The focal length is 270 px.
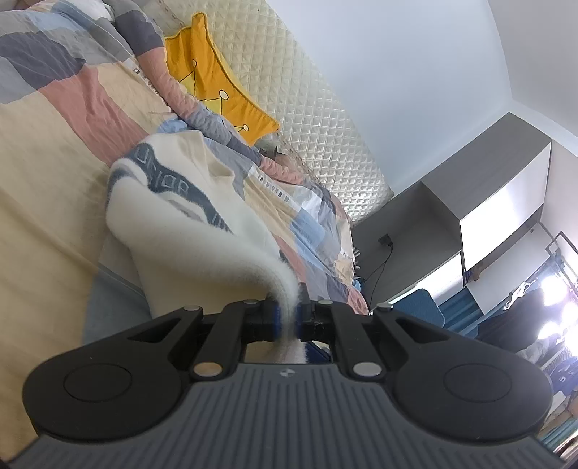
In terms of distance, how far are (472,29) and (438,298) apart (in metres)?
2.158

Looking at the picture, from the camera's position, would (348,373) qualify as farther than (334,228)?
No

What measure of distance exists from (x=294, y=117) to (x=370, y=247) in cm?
122.7

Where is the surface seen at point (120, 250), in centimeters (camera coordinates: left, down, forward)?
(20.1, 2.6, 28.0)

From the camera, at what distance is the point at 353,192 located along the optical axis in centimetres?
163.6

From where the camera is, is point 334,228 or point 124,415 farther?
point 334,228

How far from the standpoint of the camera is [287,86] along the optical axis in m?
1.159

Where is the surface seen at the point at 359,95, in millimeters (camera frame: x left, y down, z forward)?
(-393, -750, 1363)

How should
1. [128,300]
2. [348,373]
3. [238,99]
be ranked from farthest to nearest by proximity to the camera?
1. [238,99]
2. [128,300]
3. [348,373]

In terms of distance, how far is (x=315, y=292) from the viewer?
82.6cm

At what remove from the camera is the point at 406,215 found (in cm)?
193.5

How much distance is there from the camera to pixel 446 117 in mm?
1563

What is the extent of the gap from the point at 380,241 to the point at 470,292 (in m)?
1.137

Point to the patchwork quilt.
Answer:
[65,119]

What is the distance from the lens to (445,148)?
172.9cm

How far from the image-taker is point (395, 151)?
65.05 inches

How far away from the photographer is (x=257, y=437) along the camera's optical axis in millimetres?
41

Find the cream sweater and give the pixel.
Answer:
[188, 224]

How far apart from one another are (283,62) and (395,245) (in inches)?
60.43
